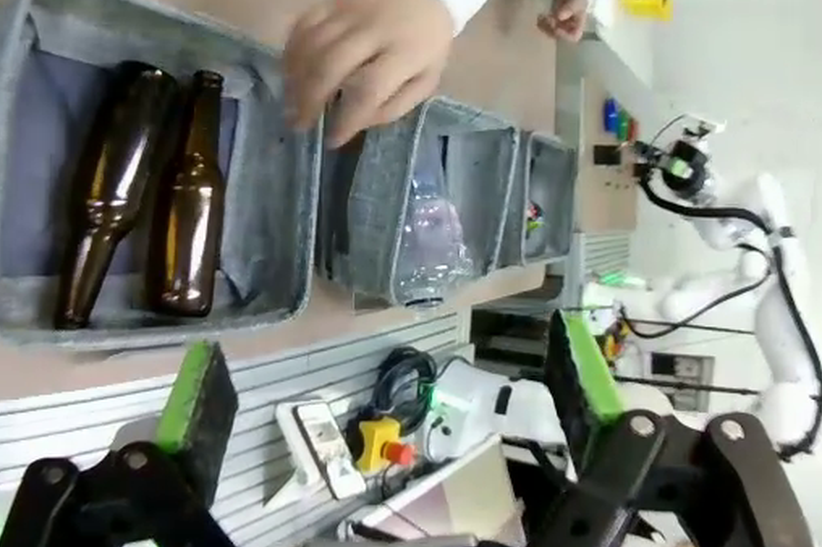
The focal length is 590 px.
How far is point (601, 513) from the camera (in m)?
0.074
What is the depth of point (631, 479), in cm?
8.0
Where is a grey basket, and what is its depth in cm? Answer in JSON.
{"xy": [50, 46], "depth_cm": 36.5}
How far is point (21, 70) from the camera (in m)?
0.353
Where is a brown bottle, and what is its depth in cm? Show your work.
Location: (191, 195)
Opposite edges: (177, 315), (205, 72)
Apparent size = √((205 − 177)² + (315 − 72)²) = 245 px
Real size ≈ 19.4 cm
Distance from the camera = focal length × real size ÷ apparent size = 590 × 19.4 ÷ 245 = 46.7 cm
